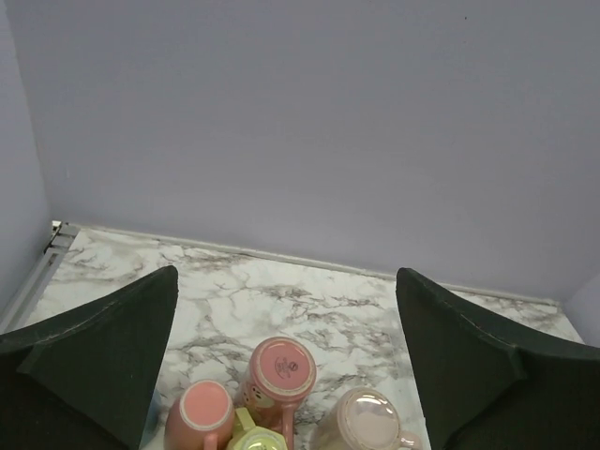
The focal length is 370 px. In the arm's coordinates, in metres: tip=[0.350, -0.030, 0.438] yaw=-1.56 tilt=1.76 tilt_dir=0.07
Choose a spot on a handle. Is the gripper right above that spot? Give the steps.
Handle: at (409, 436)
Going straight down, the gripper lands: below the picture
Error right in the picture ≈ 0.246 m
Error up in the picture ≈ 0.087 m
Picture right, in the arm's axes = (cos(yaw), sin(yaw)) = (cos(-1.56), sin(-1.56)) = (0.011, -1.000)
Picture up, in the arm's axes = (-sin(yaw), cos(yaw)) = (1.000, 0.011)
Move = error right × picture right + error up × picture up = 0.246 × (0.011, -1.000) + 0.087 × (1.000, 0.011) = (0.090, -0.245) m
Target = tip + move = (0.350, -0.030) + (0.090, -0.245) = (0.440, -0.275) m
Distance to move = √(0.090² + (-0.245)²) = 0.261 m
Lined up (within 0.02 m)? 0.261 ≥ 0.02, so no
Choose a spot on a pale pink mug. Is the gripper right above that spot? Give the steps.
Pale pink mug: at (279, 377)
Going straight down, the gripper lands: below the picture
Error right in the picture ≈ 0.071 m
Error up in the picture ≈ 0.130 m
Picture right, in the arm's axes = (cos(yaw), sin(yaw)) = (cos(-1.56), sin(-1.56)) = (0.011, -1.000)
Picture up, in the arm's axes = (-sin(yaw), cos(yaw)) = (1.000, 0.011)
Move = error right × picture right + error up × picture up = 0.071 × (0.011, -1.000) + 0.130 × (1.000, 0.011) = (0.131, -0.070) m
Target = tip + move = (0.350, -0.030) + (0.131, -0.070) = (0.481, -0.100) m
Distance to move = √(0.131² + (-0.070)²) = 0.149 m
Lined up (within 0.02 m)? 0.149 ≥ 0.02, so no
